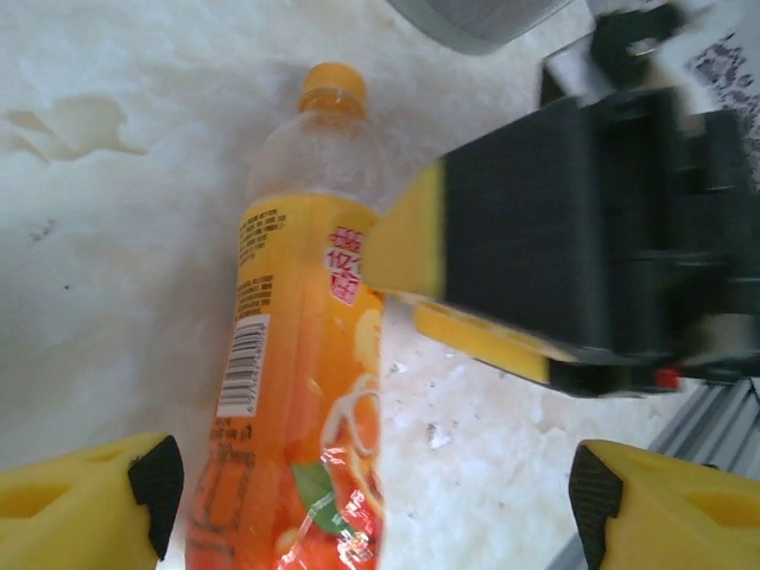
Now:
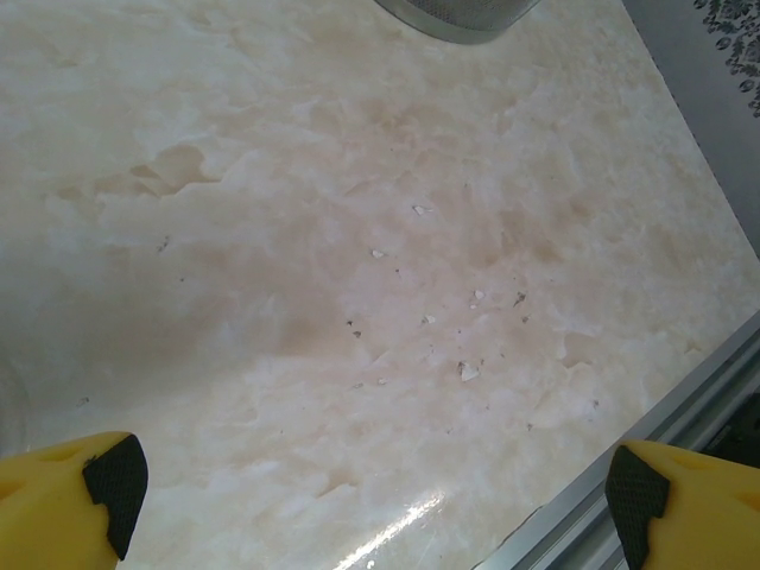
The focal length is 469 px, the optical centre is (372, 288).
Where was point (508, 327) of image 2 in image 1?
[485, 382]
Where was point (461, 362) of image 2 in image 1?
[431, 424]
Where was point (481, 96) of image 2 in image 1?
[473, 112]
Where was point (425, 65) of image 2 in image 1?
[417, 64]
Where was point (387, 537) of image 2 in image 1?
out of view
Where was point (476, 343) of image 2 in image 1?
[450, 401]
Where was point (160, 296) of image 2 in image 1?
[27, 308]
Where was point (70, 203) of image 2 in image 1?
out of view
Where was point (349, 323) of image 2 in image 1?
hidden
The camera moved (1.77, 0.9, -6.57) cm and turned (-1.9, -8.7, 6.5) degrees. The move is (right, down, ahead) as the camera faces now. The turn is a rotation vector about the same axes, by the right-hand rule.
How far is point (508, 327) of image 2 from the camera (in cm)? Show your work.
Match in image 1: (485, 382)
Lens distortion: small
Corrected for the turn = (485, 382) rotated by (1.9, 8.7, -6.5) degrees = (573, 352)
Parallax in x = 573 - 508 = 65 px
Pixels from centre = 573 - 372 = 201 px
Depth = (focal length * move right - pixels from centre * move ahead) / parallax = (469 * 1.77 - 201 * (-6.57)) / 65 = (830.13 - (-1320.57)) / 65 = 2150.7 / 65 = 33.1 cm
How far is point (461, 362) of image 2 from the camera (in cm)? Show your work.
Match in image 1: (431, 424)
Lens distortion: small
Corrected for the turn = (431, 424) rotated by (1.9, 8.7, -6.5) degrees = (519, 400)
Parallax in x = 519 - 461 = 58 px
Pixels from centre = 519 - 372 = 147 px
Depth = (focal length * move right - pixels from centre * move ahead) / parallax = (469 * 1.77 - 147 * (-6.57)) / 58 = (830.13 - (-965.79)) / 58 = 1795.92 / 58 = 31.0 cm
